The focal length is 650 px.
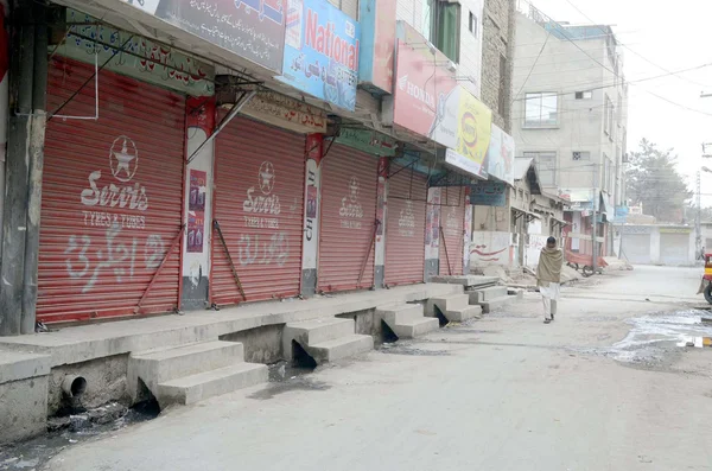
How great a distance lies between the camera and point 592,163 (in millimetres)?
43406

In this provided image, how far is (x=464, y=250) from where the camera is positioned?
1950cm

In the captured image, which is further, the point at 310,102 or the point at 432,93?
the point at 432,93

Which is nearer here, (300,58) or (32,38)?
(32,38)

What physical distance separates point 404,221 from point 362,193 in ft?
8.10

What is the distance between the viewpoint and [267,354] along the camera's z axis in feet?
28.6

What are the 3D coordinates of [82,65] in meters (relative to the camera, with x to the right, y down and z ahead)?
(-2.85, -1.77, 6.78)

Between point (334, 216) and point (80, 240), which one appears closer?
point (80, 240)

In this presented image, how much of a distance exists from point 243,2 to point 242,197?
3394 mm

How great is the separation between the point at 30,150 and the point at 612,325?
11510mm

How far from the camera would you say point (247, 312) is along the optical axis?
885 centimetres

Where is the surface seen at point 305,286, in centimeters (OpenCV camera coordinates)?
(-88, 89, 1136)

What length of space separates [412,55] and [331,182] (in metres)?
2.69

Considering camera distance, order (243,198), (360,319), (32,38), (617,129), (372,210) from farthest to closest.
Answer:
(617,129), (372,210), (360,319), (243,198), (32,38)

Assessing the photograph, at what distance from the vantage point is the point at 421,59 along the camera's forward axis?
11.9m

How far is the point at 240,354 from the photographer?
7.30m

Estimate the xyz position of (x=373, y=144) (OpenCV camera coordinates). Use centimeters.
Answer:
(35, -183, 1304)

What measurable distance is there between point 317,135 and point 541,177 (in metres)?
36.1

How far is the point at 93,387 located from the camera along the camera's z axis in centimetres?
596

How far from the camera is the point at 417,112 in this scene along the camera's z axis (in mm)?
11625

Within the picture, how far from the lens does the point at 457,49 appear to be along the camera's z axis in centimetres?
1670

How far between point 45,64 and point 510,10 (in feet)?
62.9

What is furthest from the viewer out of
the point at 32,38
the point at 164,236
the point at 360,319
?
the point at 360,319
